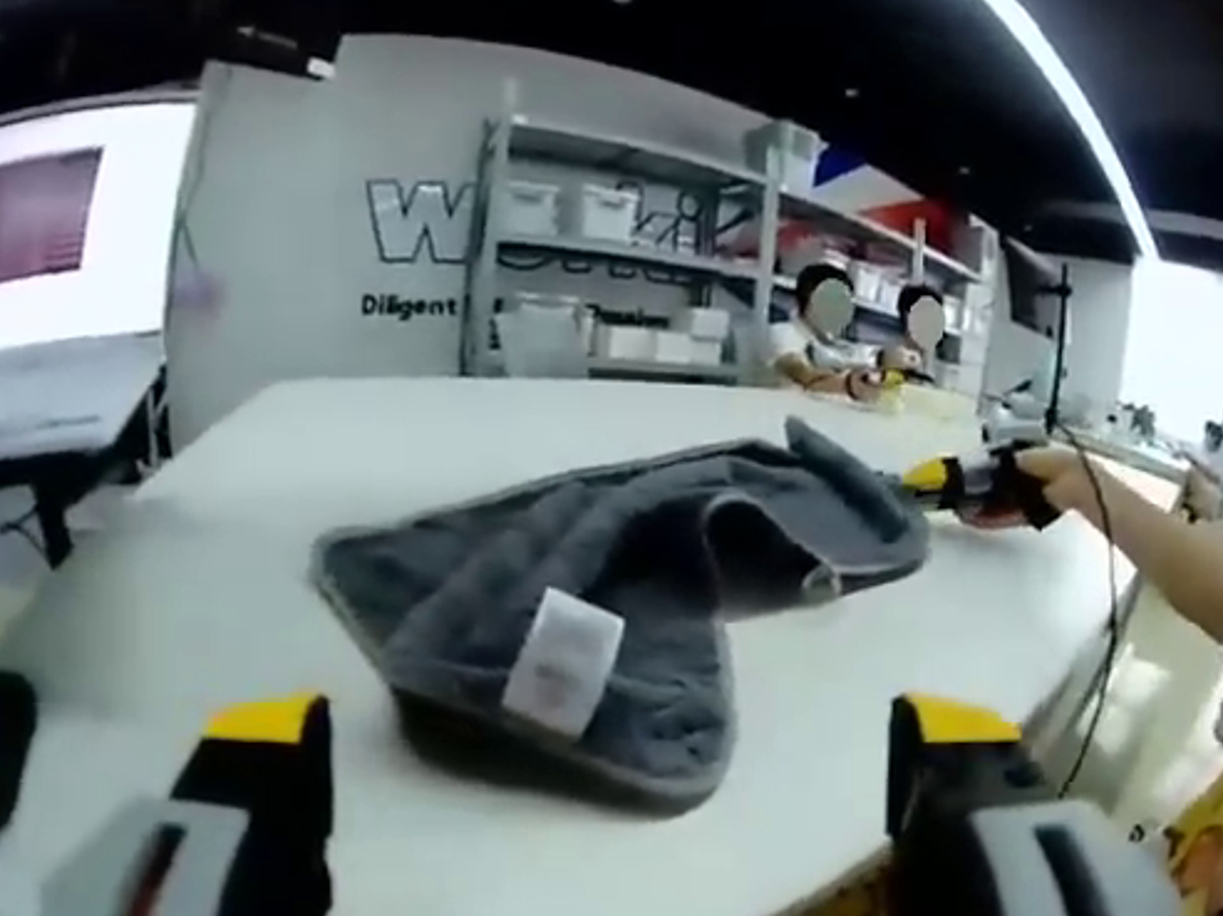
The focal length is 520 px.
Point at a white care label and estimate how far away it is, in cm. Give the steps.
Location: (554, 688)
Edge pixels: (521, 646), (606, 682)
Size in the image = √((606 - 521)² + (682 - 646)²) = 92 px
True size ≈ 3.2 cm
Depth = focal length × true size / size in the image = 520 × 3.2 / 92 = 18.1 cm
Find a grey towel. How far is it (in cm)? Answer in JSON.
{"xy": [680, 539], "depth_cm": 32.2}
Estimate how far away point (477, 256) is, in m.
2.506
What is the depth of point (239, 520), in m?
0.344
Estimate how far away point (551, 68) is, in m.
2.391
